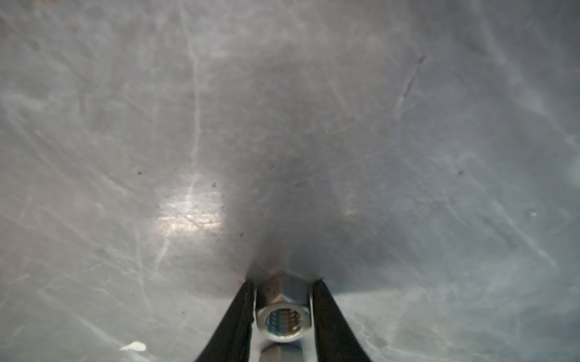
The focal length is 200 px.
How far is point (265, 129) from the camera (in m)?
0.07
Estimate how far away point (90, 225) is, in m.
0.08
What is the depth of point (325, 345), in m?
0.07
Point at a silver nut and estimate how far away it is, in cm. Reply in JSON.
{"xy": [282, 297], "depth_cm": 8.5}
